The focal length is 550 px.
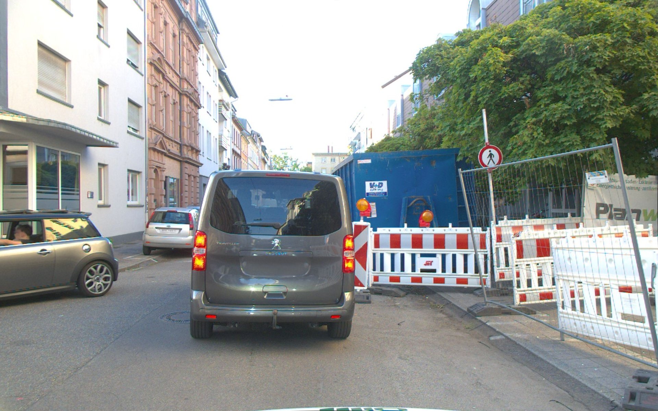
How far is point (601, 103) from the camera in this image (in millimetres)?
8351

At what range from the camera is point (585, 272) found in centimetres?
583

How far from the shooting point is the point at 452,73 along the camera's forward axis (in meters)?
10.5

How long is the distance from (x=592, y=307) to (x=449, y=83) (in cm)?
713

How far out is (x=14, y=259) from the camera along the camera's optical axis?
8.17 m

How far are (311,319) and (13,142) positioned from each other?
12233 millimetres

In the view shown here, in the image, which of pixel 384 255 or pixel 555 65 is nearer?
pixel 555 65

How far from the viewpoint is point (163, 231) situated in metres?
16.8

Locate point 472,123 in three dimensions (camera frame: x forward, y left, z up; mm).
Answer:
(10174, -2545, 1388)

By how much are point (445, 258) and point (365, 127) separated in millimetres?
60553

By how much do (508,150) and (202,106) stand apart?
109 feet

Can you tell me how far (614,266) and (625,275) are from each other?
160mm

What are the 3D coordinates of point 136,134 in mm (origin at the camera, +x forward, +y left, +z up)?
(24367, 8713, 2847)

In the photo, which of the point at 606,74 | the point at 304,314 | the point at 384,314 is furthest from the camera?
the point at 606,74

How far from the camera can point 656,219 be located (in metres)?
9.99

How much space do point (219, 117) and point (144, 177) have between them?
88.4 ft

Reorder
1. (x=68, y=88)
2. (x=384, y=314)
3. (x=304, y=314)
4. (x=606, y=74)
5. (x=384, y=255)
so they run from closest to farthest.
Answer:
(x=304, y=314) < (x=384, y=314) < (x=606, y=74) < (x=384, y=255) < (x=68, y=88)

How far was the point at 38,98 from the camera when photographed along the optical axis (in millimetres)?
14849

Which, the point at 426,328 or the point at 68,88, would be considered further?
the point at 68,88

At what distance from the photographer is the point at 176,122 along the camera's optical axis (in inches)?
1260

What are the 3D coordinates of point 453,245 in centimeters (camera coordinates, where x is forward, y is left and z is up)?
(966, -207, -73)

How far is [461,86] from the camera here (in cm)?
1065

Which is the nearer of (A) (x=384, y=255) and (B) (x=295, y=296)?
(B) (x=295, y=296)
